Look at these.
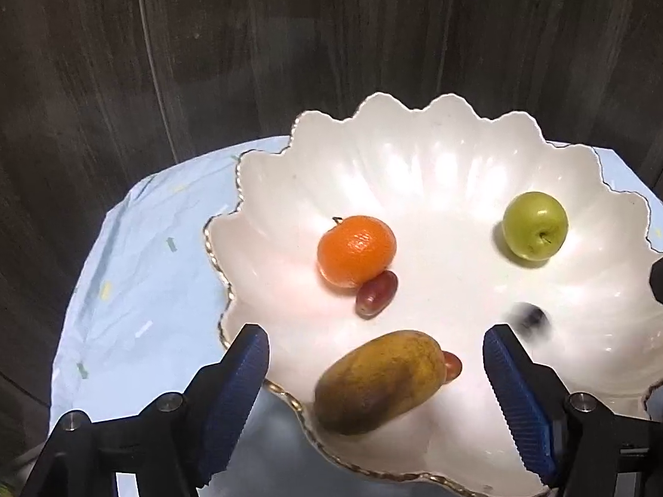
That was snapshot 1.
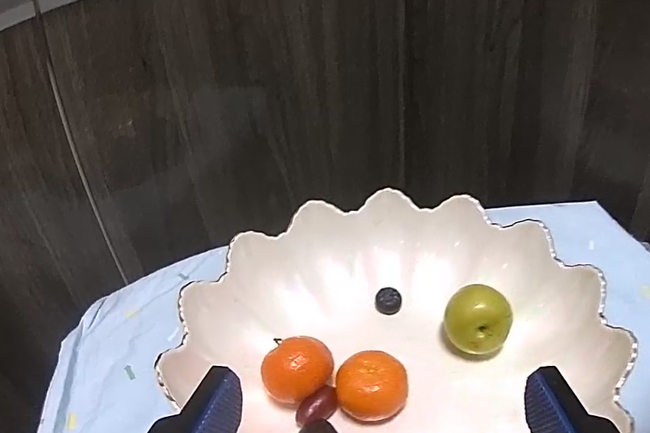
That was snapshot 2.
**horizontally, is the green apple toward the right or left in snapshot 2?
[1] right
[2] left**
1

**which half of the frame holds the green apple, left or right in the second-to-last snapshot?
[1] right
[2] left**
1

